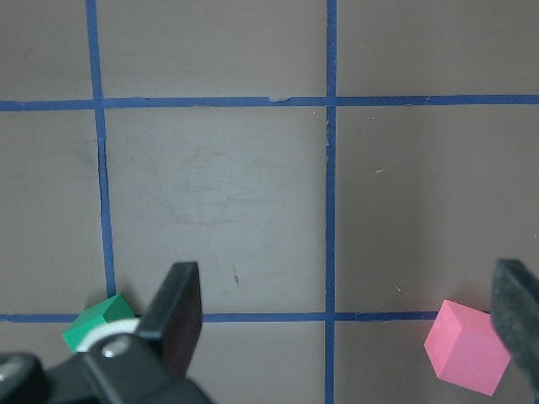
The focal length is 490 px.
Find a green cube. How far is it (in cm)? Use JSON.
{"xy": [99, 322], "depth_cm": 48.2}
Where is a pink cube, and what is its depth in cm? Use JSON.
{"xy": [468, 347], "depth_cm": 47.1}
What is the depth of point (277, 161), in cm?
50.8
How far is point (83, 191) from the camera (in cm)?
51.2
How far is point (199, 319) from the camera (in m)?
0.14
